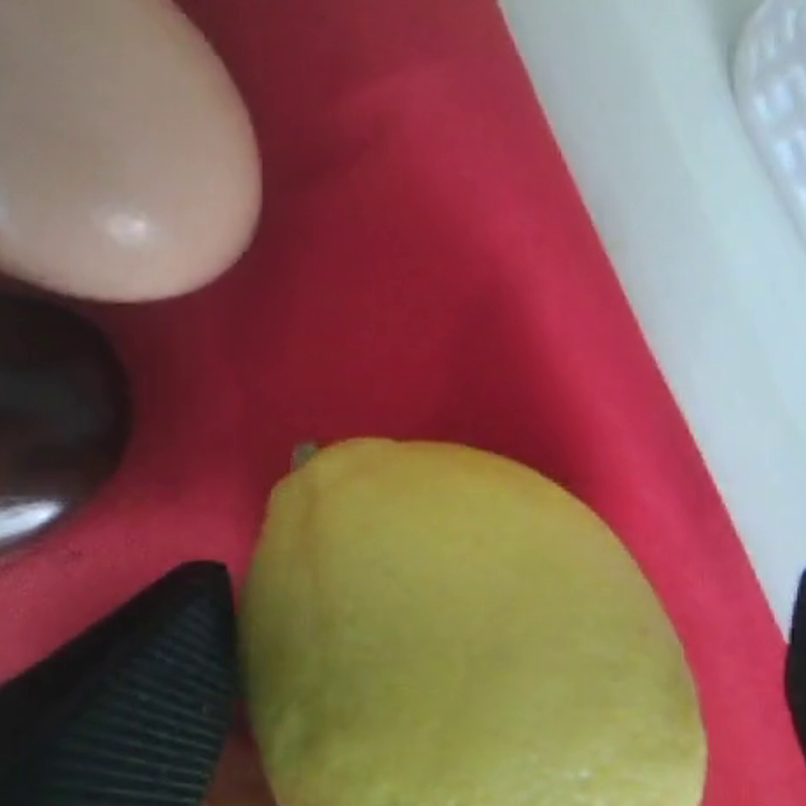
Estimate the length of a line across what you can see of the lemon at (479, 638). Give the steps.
Actual size: about 5.7 cm
Opposite edges: (240, 638), (675, 638)
Apparent size = 675 - 240 = 435 px
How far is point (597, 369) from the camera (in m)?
0.144
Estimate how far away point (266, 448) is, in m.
0.140
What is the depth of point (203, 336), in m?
0.138
